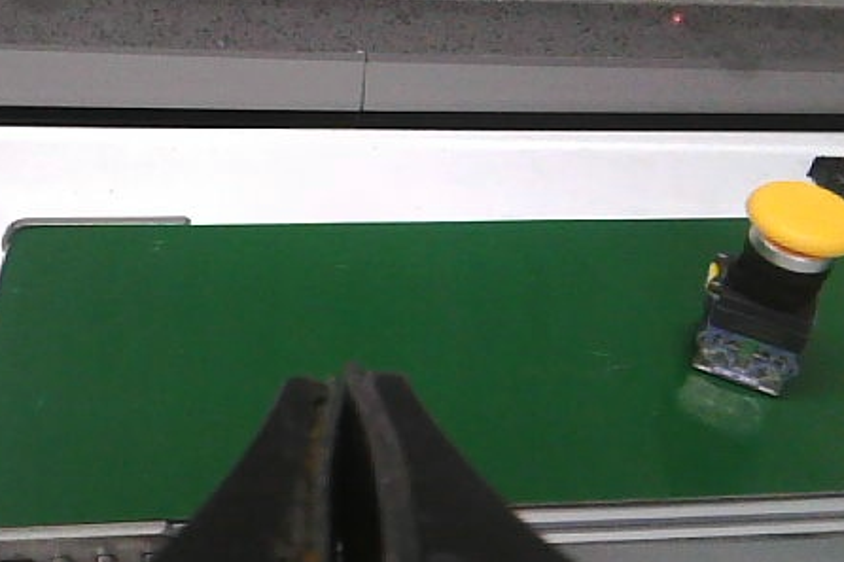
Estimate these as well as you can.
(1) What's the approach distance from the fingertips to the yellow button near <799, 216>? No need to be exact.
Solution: The remaining forward travel before the fingers are even with the yellow button near <799, 216> is 22 cm.
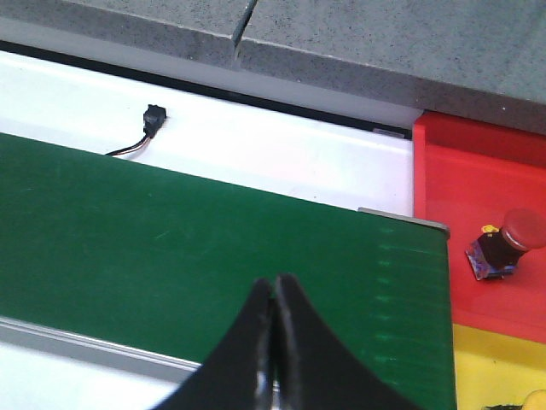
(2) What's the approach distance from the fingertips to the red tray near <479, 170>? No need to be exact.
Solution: The remaining forward travel before the fingers are even with the red tray is 37 cm.
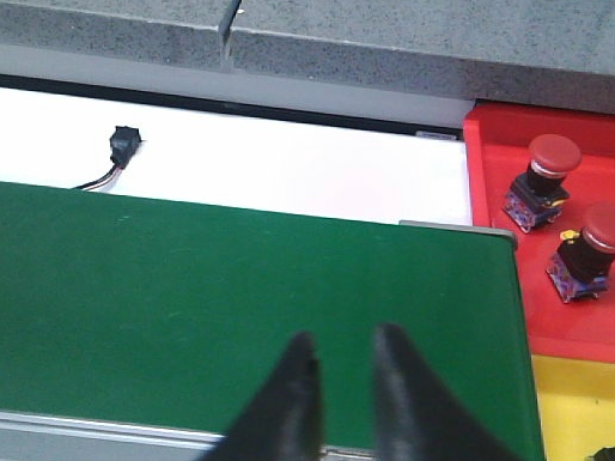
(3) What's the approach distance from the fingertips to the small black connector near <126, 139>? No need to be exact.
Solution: The remaining forward travel before the fingers are even with the small black connector near <126, 139> is 40 cm.
